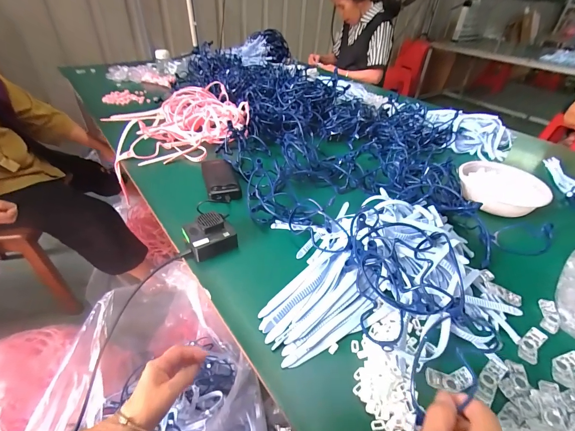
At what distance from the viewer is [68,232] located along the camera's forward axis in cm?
103.9

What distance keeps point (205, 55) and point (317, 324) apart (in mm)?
1488

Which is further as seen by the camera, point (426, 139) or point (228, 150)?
point (426, 139)

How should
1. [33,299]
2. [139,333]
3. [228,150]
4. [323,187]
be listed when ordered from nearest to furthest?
[323,187]
[228,150]
[139,333]
[33,299]

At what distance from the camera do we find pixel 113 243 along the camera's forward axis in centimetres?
111.1

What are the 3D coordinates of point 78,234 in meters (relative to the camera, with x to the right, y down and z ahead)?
(-0.756, 0.069, 1.054)

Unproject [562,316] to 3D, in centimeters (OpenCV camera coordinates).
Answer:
(42.3, 15.5, 44.9)

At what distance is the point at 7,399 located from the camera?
0.761 meters

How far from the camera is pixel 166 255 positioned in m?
1.462

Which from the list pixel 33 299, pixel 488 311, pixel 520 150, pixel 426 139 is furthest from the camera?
pixel 33 299

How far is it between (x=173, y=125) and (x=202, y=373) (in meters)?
0.710

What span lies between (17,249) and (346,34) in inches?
81.17

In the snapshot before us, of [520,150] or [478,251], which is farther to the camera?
[520,150]

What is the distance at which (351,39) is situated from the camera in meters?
1.862

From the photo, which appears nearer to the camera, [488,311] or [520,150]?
[488,311]

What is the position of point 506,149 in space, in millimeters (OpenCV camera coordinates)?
(717, -216, 954)

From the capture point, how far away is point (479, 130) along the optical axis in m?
0.925

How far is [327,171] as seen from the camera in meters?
0.723

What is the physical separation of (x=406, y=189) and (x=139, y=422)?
0.628m

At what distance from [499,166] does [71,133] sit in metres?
1.513

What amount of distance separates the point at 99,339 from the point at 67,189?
2.507ft

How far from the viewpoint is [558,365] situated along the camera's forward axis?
39.1cm

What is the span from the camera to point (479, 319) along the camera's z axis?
0.433 metres
